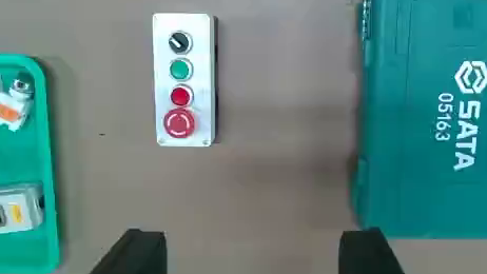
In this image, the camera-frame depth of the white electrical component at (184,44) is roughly fifty centimetres.
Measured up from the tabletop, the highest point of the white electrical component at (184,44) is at eight centimetres.
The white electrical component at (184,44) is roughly eight centimetres across.
